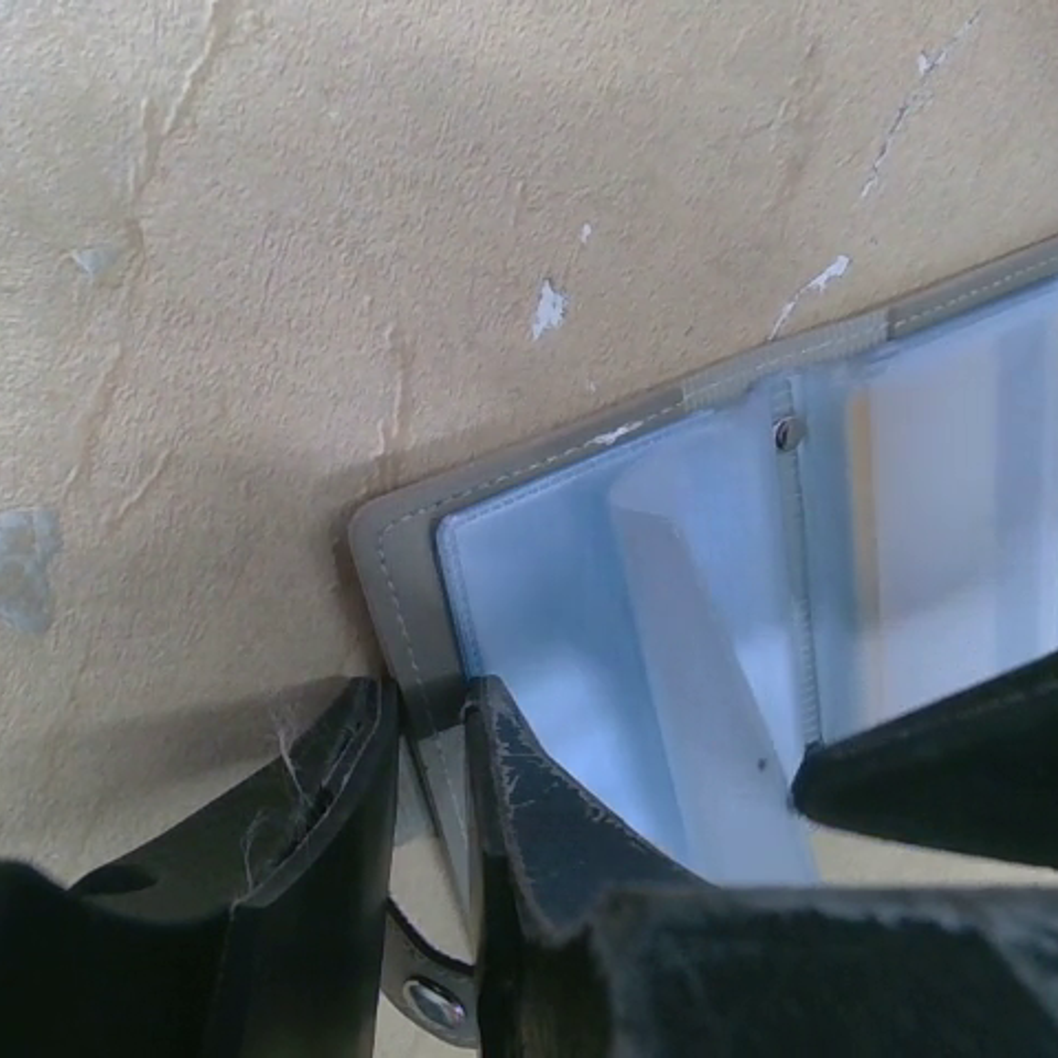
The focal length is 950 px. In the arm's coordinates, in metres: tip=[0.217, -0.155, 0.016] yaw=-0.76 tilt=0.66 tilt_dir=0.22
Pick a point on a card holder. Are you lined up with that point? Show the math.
Card holder: pixel (779, 552)
Spot straight below the gripper: (423, 690)
Error right in the image ≈ 0.067 m
Error up in the image ≈ 0.015 m
Image right, in the arm's axes = (cos(yaw), sin(yaw)) = (cos(-0.76), sin(-0.76)) = (0.725, -0.689)
Image up, in the arm's axes = (-sin(yaw), cos(yaw)) = (0.689, 0.725)
Move = error right × image right + error up × image up = 0.067 × (0.725, -0.689) + 0.015 × (0.689, 0.725) = (0.059, -0.035) m
Target = tip + move = (0.217, -0.155) + (0.059, -0.035) = (0.276, -0.190) m
Distance to move = √(0.059² + (-0.035)²) = 0.069 m
Lined up (within 0.02 m)? 0.069 ≥ 0.02, so no
